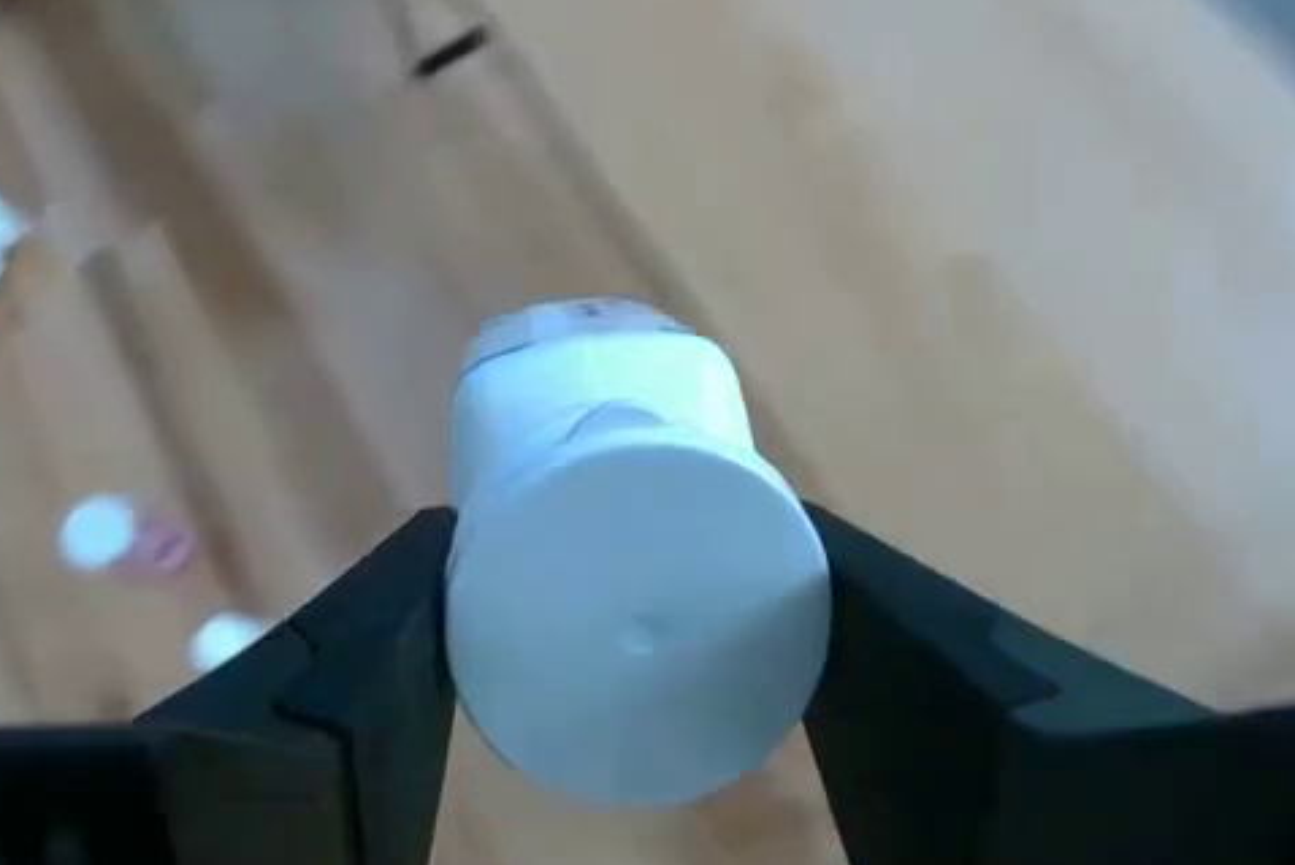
Tell me how far into the scene the white cap located at 98,535 sits, measured from the camera.
[A] 70.1 centimeters [B] 33.3 centimeters [C] 15.8 centimeters
[B]
Tell me the width of the white cap located at 98,535 in the real world.
[A] 5.5 centimeters [B] 2.8 centimeters
[B]
